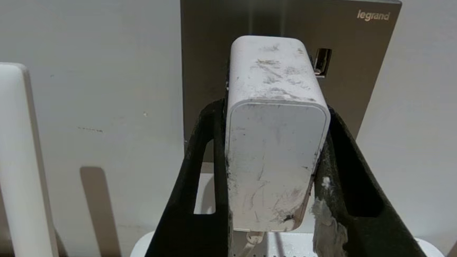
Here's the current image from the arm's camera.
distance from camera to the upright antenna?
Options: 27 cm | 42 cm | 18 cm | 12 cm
12 cm

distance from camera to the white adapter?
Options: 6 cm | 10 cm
10 cm

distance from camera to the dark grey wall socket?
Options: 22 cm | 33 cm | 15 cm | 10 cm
15 cm

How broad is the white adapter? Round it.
3 cm

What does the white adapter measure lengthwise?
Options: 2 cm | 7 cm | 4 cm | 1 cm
7 cm

